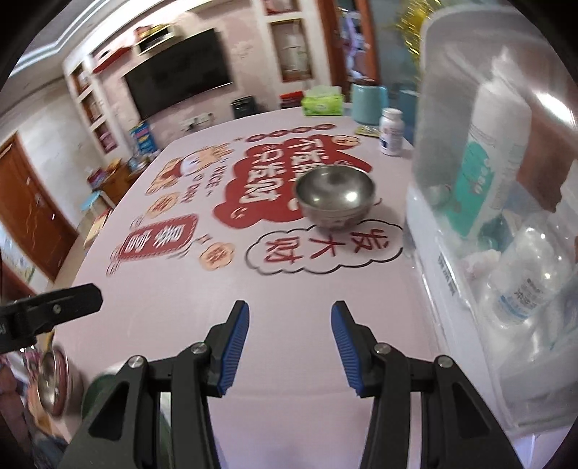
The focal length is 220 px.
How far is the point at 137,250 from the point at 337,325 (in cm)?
42.1

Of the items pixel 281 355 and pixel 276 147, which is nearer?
pixel 281 355

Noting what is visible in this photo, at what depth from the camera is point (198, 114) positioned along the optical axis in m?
1.757

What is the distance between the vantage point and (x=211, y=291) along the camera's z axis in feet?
0.895

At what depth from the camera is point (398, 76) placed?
430 mm

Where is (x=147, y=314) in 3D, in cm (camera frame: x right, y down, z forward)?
(-21.0, 9.7, 26.4)

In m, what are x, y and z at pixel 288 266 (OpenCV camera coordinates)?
(-0.003, 0.023, 0.277)

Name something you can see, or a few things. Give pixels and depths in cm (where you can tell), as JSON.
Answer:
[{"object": "steel bowl", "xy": [335, 197], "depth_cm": 30.0}, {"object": "green tissue pack", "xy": [322, 103], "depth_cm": 59.8}, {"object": "clear plastic storage box", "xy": [506, 253]}, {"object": "white pill bottle", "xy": [391, 132], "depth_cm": 36.6}, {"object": "teal kettle", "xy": [369, 103], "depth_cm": 48.6}, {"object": "pink plate", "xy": [54, 379]}]

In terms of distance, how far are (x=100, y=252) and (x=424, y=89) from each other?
0.657 meters

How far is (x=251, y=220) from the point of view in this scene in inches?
13.65

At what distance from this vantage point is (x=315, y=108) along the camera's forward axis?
616 mm

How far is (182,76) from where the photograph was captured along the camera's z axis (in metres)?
1.392

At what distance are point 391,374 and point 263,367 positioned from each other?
0.565ft

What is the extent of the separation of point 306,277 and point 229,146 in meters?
0.509

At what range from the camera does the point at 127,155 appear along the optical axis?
6.125 feet

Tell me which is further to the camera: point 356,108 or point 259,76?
point 259,76

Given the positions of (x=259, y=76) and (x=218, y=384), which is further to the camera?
(x=259, y=76)

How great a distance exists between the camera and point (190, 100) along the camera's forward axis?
1631 millimetres
